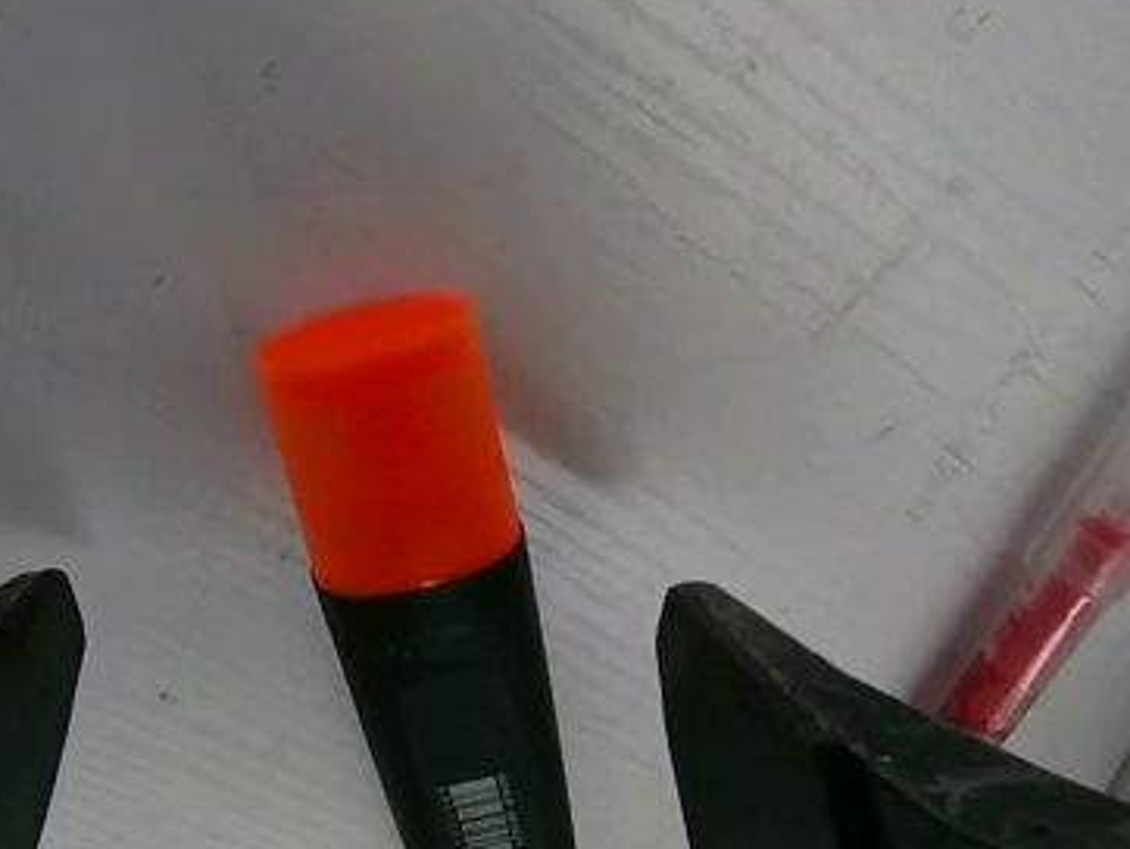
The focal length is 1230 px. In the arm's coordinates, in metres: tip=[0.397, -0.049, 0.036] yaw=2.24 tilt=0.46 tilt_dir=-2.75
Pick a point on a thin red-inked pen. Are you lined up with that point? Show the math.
Thin red-inked pen: pixel (1072, 566)
Going straight down, the gripper lands at: (362, 597)
Gap right in the picture: about 0.097 m
Gap up in the picture: about -0.006 m, after correcting for the viewing angle (in raw pixels, the point is above the landing spot)
Picture right, in the arm's axes = (cos(yaw), sin(yaw)) = (cos(2.24), sin(2.24)) = (-0.620, 0.784)
Picture up, in the arm's axes = (-sin(yaw), cos(yaw)) = (-0.784, -0.620)
Move = gap right * picture right + gap up * picture up = 0.097 * (-0.620, 0.784) + (-0.006) * (-0.784, -0.620) = (-0.055, 0.080) m
New position = tip + move = (0.397, -0.049) + (-0.055, 0.080) = (0.342, 0.031) m
Distance to move = sqrt((-0.055)^2 + 0.080^2) = 0.097 m
Lined up (within 0.02 m)? 0.097 >= 0.02, so no
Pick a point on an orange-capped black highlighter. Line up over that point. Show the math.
Orange-capped black highlighter: pixel (429, 613)
Going straight down, the gripper lands at: (362, 597)
Gap right in the picture: about 0.008 m
Gap up in the picture: about -0.003 m
Picture right, in the arm's axes = (cos(yaw), sin(yaw)) = (cos(2.24), sin(2.24)) = (-0.620, 0.784)
Picture up, in the arm's axes = (-sin(yaw), cos(yaw)) = (-0.784, -0.620)
Move = gap right * picture right + gap up * picture up = 0.008 * (-0.620, 0.784) + (-0.003) * (-0.784, -0.620) = (-0.003, 0.008) m
New position = tip + move = (0.397, -0.049) + (-0.003, 0.008) = (0.394, -0.041) m
Distance to move = sqrt((-0.003)^2 + 0.008^2) = 0.009 m
Lined up to begin with (within 0.02 m)? 0.009 < 0.02, so yes
